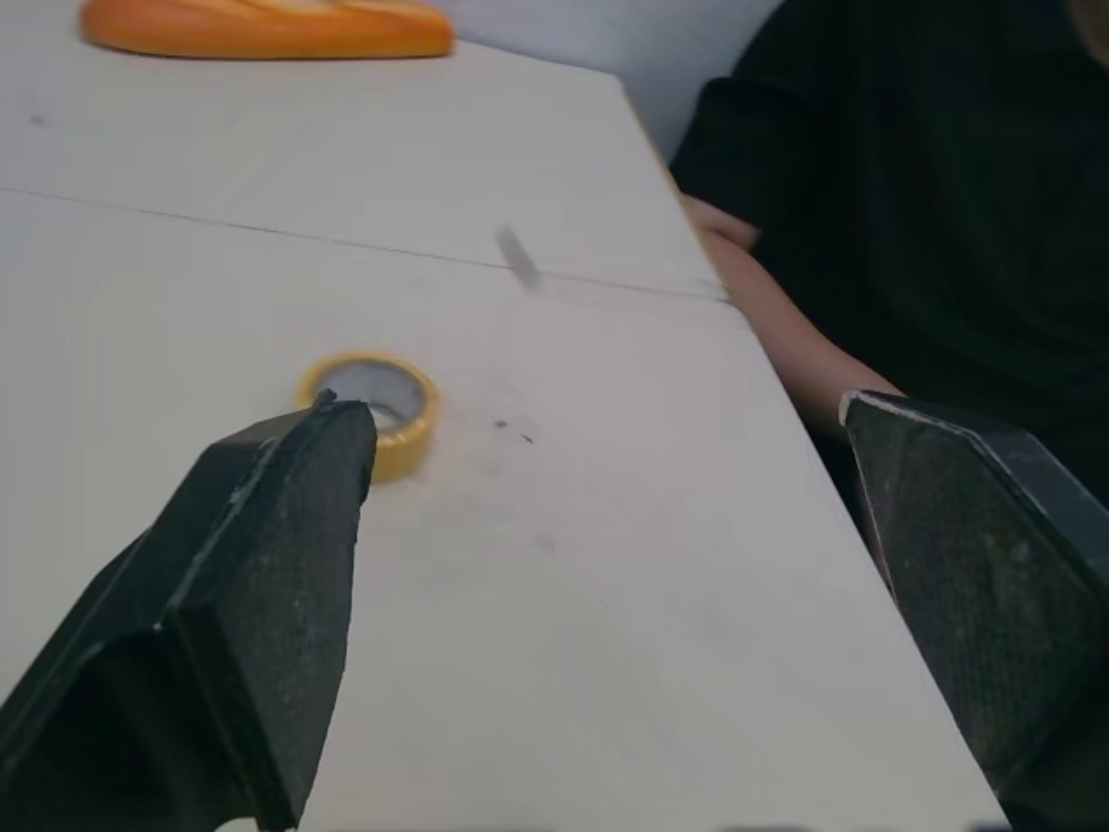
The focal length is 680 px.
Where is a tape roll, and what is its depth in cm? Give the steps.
Position in the image: (402, 397)
Opposite edges: (330, 357), (426, 455)
Size in pixels = sqrt((426 - 330)^2 + (455 - 357)^2) = 137 px
Real size ≈ 5.1 cm
Distance from the camera = focal length * real size / size in pixels = 680 * 5.1 / 137 = 25.3 cm
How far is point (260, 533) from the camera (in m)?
0.061
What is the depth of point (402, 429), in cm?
23.3
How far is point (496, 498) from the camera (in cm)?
24.2
